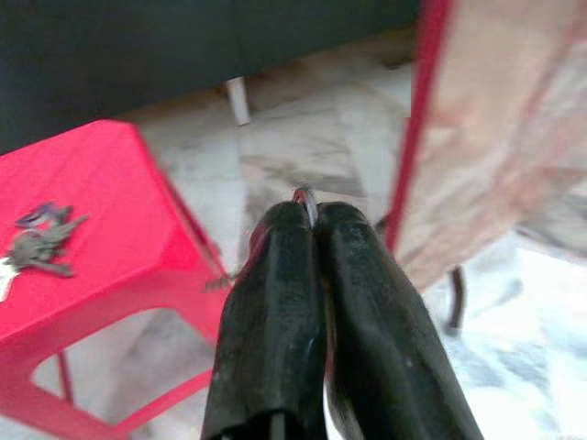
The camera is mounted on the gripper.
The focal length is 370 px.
<question>The thin black stand at (457, 298) and the keys at (37, 243): distance? Answer in cm. Number only.</question>
<answer>65.3</answer>
<question>Point (489, 171) is how far from point (564, 309)? Answer in cm. Number only.</question>
<answer>61.8</answer>
<question>For my depth test, please say which of the thin black stand at (457, 298) and point (489, 171) is the farther object.</question>
<answer>thin black stand at (457, 298)</answer>
<question>I'd like to know which is nearer the camera: point (127, 177) or point (528, 244).</question>
<answer>point (127, 177)</answer>
<question>the keys at (37, 243) or point (564, 309) nearer to camera</question>
<answer>keys at (37, 243)</answer>
<question>Point (181, 361) and point (476, 205): which is further from the camera?</question>
<answer>point (181, 361)</answer>
<question>Tell me the distance between the camera and point (510, 17). Answer in cm. Number only.</question>
<answer>20.3</answer>
<question>Point (510, 17) to point (127, 177), how far? Answer in cm. Number only.</question>
<answer>37.7</answer>
